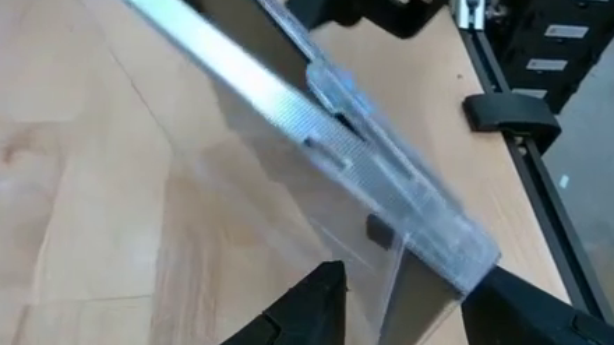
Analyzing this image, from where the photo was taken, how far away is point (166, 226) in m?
0.214

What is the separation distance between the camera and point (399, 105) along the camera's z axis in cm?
27.5

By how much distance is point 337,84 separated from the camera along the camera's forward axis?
9.1 centimetres

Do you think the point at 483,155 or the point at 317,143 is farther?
the point at 483,155

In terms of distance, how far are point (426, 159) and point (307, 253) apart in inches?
3.51

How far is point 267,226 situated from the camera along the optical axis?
217mm

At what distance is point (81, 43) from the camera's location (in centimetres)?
28.9

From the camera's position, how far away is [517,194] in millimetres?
237

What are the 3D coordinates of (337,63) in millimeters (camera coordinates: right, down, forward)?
(20, -70, 295)

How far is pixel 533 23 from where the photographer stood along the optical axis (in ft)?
1.446

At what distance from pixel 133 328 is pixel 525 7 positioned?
1.440ft

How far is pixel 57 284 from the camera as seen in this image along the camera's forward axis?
0.195 meters

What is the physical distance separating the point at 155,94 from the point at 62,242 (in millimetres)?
98

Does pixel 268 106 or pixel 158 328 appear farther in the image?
pixel 158 328

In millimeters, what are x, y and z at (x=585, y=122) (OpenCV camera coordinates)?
(991, -181, 1510)

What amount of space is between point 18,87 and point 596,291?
319 millimetres

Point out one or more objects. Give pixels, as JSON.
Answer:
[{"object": "clear jewel case", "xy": [313, 88]}]

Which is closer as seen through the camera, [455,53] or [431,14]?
[431,14]
